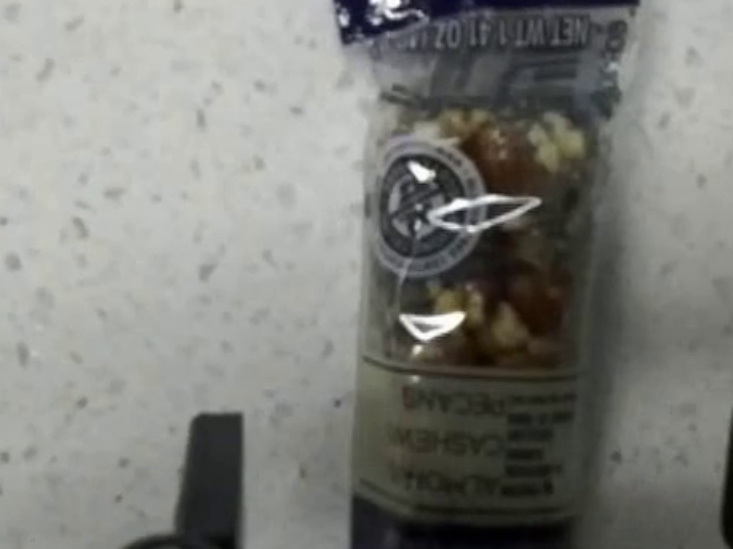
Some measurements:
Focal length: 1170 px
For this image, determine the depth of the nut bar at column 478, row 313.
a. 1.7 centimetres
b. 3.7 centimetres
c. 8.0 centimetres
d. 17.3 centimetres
d. 17.3 centimetres

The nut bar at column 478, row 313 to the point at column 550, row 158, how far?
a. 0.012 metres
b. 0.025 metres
b. 0.025 metres

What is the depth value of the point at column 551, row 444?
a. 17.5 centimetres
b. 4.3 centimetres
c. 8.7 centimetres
a. 17.5 centimetres

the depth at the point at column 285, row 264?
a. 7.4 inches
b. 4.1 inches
a. 7.4 inches

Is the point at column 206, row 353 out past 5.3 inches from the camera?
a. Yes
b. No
a. Yes

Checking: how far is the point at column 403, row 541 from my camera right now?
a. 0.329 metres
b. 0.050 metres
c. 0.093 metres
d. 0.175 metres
d. 0.175 metres

